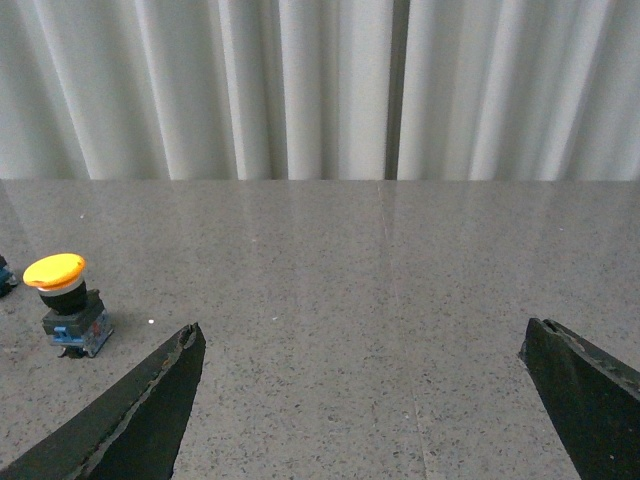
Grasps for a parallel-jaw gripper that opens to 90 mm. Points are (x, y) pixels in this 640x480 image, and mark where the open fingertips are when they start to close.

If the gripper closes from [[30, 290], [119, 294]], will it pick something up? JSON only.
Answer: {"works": true}

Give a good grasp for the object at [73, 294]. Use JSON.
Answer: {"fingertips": [[12, 314], [119, 289]]}

